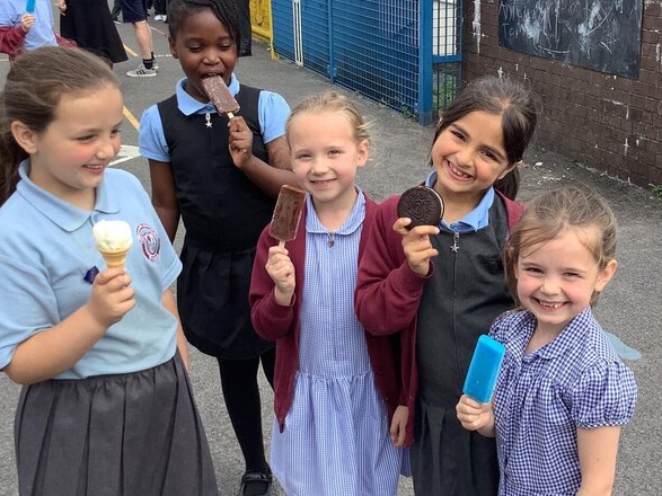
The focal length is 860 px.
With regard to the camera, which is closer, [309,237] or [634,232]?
[309,237]

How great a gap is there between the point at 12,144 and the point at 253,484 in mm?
1817

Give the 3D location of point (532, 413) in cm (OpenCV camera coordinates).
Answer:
(49, 40, 205)

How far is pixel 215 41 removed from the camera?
2.82 meters

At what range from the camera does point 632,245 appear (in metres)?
5.81

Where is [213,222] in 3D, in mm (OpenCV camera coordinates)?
(-404, -87, 2964)

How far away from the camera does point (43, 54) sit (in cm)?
218

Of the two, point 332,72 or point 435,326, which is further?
point 332,72

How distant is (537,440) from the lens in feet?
6.75

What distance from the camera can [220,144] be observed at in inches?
114

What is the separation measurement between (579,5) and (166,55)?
8.55 m

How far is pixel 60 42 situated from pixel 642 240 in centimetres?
577

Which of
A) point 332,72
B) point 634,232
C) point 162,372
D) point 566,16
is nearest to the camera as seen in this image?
point 162,372

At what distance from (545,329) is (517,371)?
0.41 feet

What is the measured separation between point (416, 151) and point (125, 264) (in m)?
6.45

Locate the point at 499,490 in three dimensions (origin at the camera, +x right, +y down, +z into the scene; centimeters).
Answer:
(46, 66, 231)

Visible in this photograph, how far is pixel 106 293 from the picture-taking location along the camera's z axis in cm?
194

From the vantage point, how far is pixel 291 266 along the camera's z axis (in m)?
2.29

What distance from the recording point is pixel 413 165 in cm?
802

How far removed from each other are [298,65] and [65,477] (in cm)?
1117

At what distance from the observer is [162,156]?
2921mm

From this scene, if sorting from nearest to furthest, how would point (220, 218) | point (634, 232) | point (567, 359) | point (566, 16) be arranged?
point (567, 359), point (220, 218), point (634, 232), point (566, 16)

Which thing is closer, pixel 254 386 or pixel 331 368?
pixel 331 368
